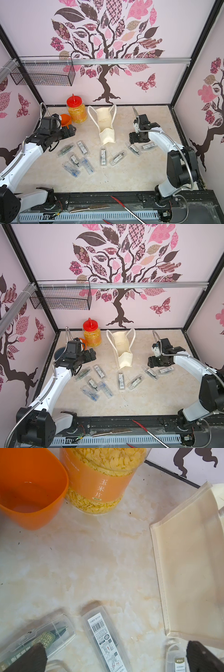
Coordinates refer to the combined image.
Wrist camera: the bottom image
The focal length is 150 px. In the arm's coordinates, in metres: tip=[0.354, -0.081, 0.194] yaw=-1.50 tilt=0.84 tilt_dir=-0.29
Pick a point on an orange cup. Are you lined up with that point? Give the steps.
Orange cup: pixel (16, 483)
Going straight down, the gripper lands at: (75, 631)
Offset right in the image ≈ -0.121 m
Offset up in the image ≈ 0.233 m
Image right, in the arm's axes = (cos(yaw), sin(yaw)) = (cos(-1.50), sin(-1.50)) = (0.071, -0.997)
Image up, in the arm's axes = (-sin(yaw), cos(yaw)) = (0.997, 0.071)
Move = offset right × image right + offset up × image up = -0.121 × (0.071, -0.997) + 0.233 × (0.997, 0.071) = (0.224, 0.137) m
Target = tip + move = (0.354, -0.081) + (0.224, 0.137) = (0.578, 0.056) m
Distance to move = √(0.224² + 0.137²) = 0.263 m
Lined up (within 0.02 m)? 0.263 ≥ 0.02, so no
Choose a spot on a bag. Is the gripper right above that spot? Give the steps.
Bag: pixel (197, 577)
Going straight down, the gripper lands at: (75, 631)
Offset right in the image ≈ 0.188 m
Offset up in the image ≈ 0.081 m
Image right, in the arm's axes = (cos(yaw), sin(yaw)) = (cos(-1.50), sin(-1.50)) = (0.071, -0.997)
Image up, in the arm's axes = (-sin(yaw), cos(yaw)) = (0.997, 0.071)
Move = offset right × image right + offset up × image up = 0.188 × (0.071, -0.997) + 0.081 × (0.997, 0.071) = (0.094, -0.182) m
Target = tip + move = (0.354, -0.081) + (0.094, -0.182) = (0.448, -0.263) m
Distance to move = √(0.094² + (-0.182)²) = 0.205 m
Lined up (within 0.02 m)? 0.205 ≥ 0.02, so no
